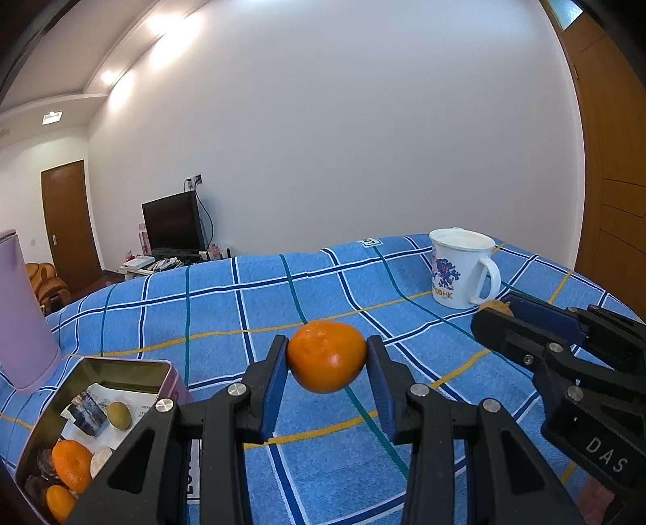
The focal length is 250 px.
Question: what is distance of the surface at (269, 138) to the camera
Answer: 128.8 centimeters

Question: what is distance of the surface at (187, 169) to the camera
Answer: 157.7 centimeters

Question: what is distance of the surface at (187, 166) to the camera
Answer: 156.8 centimeters

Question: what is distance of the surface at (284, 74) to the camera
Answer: 108.9 centimeters

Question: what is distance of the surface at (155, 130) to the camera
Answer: 155.0 centimeters

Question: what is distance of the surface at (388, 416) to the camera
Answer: 7.2 centimeters

